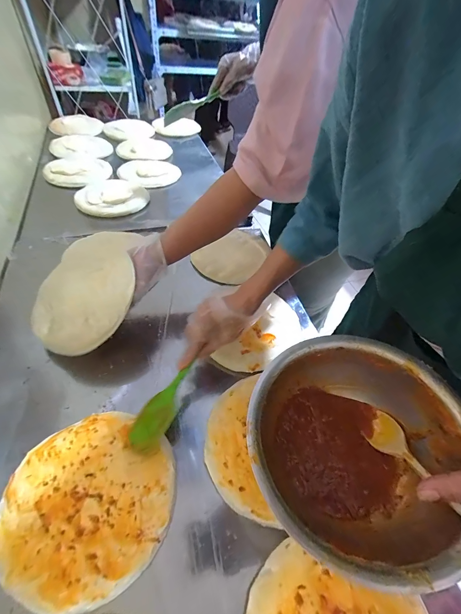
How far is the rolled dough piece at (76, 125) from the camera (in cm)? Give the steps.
Edges: (48, 125), (104, 124)
Physical size ≈ 23.0 cm
Size in the image = √((104 - 48)² + (125 - 124)²) = 56 px
Focal length ≈ 270 px
Distance from the camera = focal length · physical size / size in the image = 270 · 23.0 / 56 = 110.9 cm
